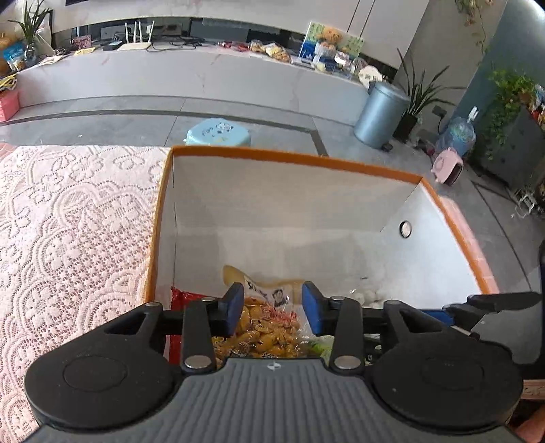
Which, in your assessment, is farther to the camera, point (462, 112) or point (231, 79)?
point (462, 112)

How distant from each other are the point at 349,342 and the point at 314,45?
1754 millimetres

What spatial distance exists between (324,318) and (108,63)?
170.7 cm

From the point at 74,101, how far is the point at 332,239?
1.817 meters

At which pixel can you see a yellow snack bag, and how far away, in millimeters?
[265, 326], 187 millimeters

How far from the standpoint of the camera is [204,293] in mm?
244

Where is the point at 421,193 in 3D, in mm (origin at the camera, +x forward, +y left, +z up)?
(282, -188, 44)

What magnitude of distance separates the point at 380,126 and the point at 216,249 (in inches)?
57.42

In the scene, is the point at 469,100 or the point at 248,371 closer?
the point at 248,371

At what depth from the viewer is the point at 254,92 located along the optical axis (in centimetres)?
137.7

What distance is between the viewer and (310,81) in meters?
1.332

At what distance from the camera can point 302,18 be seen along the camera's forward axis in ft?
3.925

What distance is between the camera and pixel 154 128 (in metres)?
1.089

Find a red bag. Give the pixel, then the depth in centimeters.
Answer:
[176,300], 18.9 centimeters

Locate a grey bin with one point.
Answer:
(378, 112)

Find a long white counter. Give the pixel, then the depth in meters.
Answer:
(170, 75), 1.204 meters

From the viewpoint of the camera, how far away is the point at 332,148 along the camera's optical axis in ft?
4.380

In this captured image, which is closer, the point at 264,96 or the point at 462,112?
the point at 264,96

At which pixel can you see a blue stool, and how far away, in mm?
(217,131), 897 mm

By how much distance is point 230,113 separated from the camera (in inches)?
51.82

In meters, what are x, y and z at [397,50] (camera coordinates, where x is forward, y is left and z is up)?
(1.345, -0.894, 1.284)

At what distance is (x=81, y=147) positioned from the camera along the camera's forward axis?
1.087 feet
